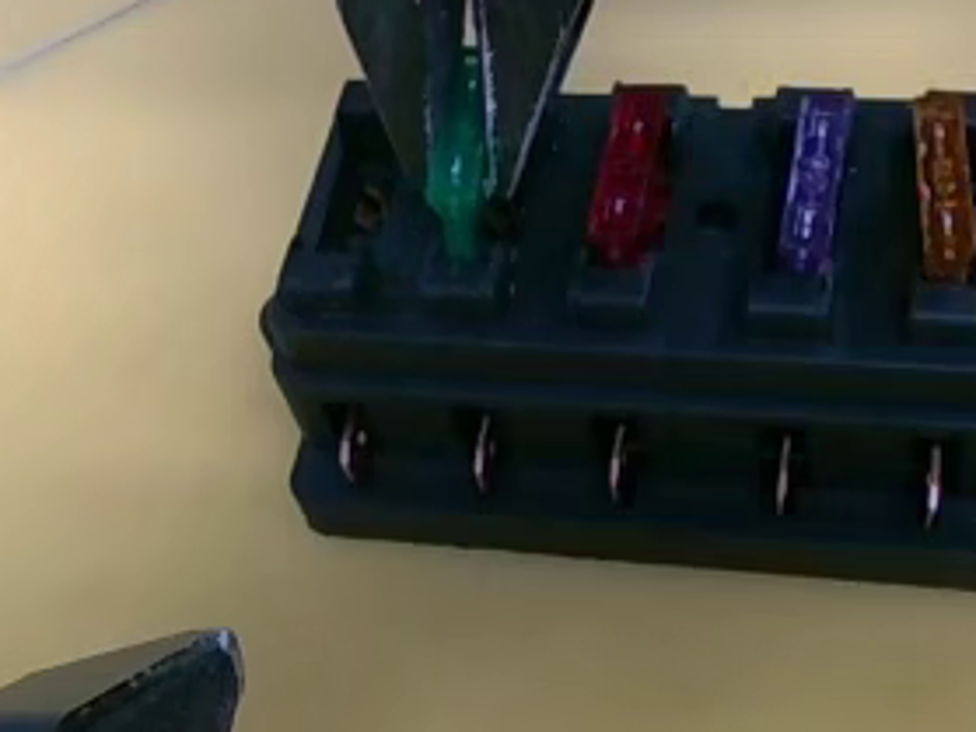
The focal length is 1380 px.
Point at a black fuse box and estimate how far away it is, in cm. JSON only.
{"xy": [701, 404], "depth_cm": 13.7}
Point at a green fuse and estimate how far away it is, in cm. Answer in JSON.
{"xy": [460, 152], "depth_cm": 13.0}
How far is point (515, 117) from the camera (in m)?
0.12
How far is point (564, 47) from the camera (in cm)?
12.3
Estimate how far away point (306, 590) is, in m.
0.16
